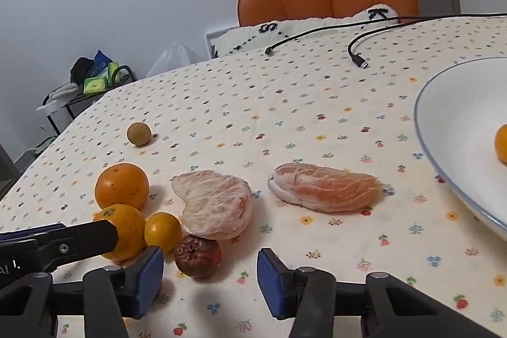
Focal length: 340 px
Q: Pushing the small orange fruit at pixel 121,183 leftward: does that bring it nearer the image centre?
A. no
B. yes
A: A. no
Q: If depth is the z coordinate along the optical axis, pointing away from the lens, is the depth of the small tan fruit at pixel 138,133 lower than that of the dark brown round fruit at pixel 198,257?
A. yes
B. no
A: B. no
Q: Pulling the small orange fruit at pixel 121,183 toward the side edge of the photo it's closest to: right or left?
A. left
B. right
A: A. left
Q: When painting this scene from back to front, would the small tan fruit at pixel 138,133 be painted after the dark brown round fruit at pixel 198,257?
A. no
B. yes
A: A. no
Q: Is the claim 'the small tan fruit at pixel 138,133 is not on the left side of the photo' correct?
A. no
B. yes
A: A. no
